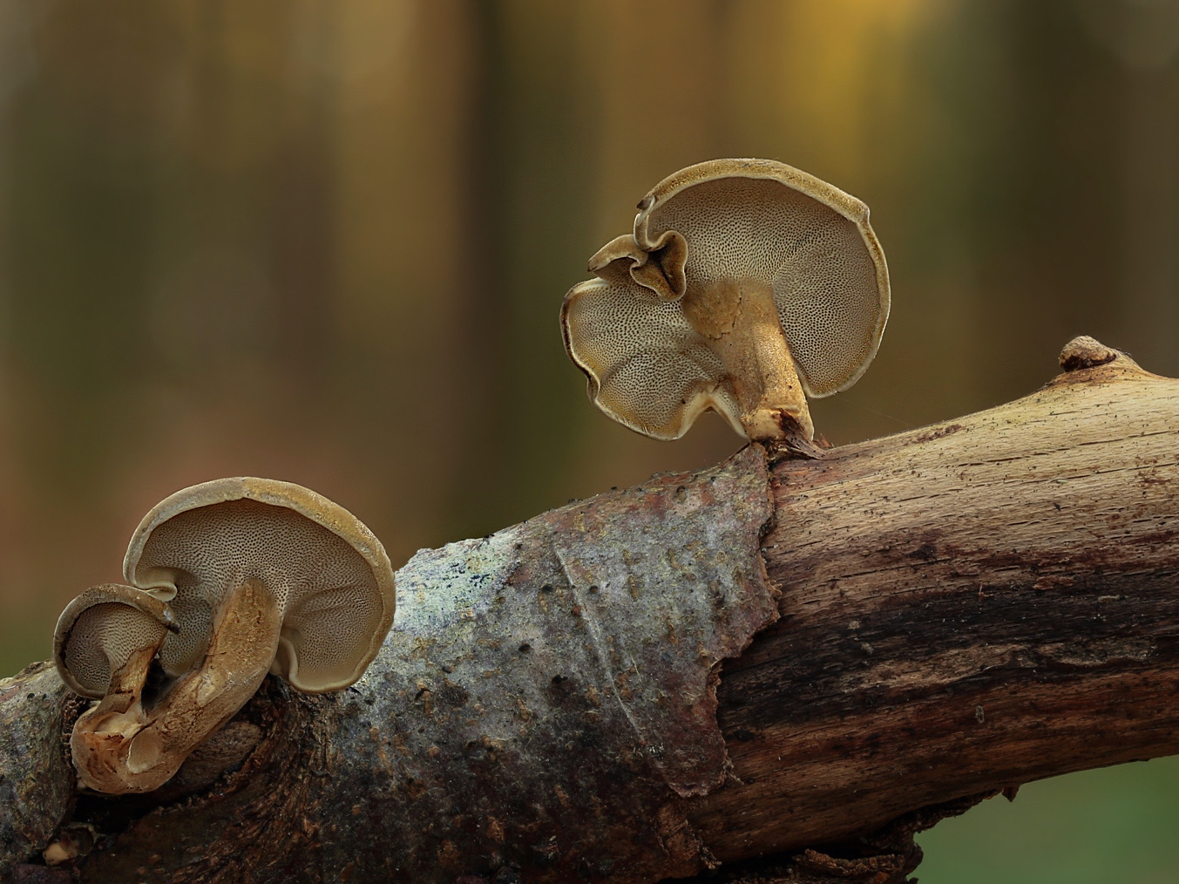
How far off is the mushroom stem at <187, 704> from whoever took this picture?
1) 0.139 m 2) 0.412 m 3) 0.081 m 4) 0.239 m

1

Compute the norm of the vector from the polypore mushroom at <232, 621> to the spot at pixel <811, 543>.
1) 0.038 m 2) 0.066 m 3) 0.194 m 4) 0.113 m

2

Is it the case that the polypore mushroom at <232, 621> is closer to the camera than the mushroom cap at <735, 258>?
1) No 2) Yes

2

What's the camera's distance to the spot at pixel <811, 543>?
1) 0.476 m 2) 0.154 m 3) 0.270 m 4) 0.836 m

2

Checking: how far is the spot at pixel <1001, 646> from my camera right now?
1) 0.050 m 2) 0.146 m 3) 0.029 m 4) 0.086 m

2

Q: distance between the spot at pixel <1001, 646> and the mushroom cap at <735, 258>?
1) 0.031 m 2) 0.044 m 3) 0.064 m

3

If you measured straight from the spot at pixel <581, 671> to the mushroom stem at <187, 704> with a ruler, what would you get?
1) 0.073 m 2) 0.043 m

2

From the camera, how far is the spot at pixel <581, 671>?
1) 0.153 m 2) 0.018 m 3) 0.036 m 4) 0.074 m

1

